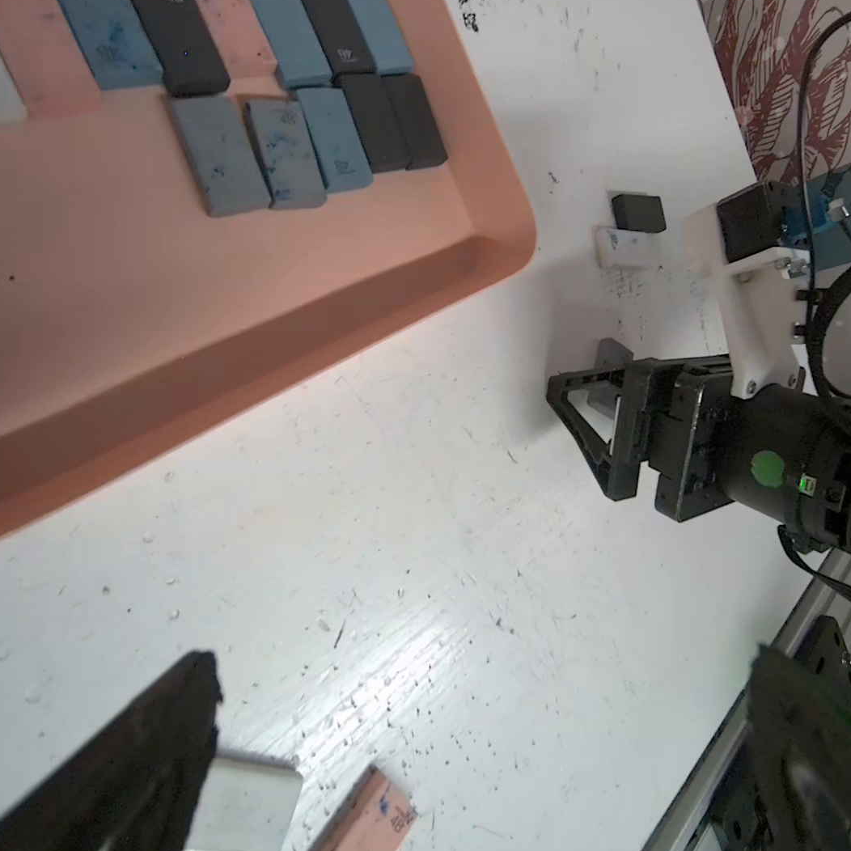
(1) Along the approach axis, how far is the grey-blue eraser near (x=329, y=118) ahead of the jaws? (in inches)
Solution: 8.7
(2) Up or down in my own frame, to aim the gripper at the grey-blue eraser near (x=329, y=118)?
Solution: up
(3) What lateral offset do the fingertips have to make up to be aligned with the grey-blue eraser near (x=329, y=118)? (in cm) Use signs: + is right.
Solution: -7.2
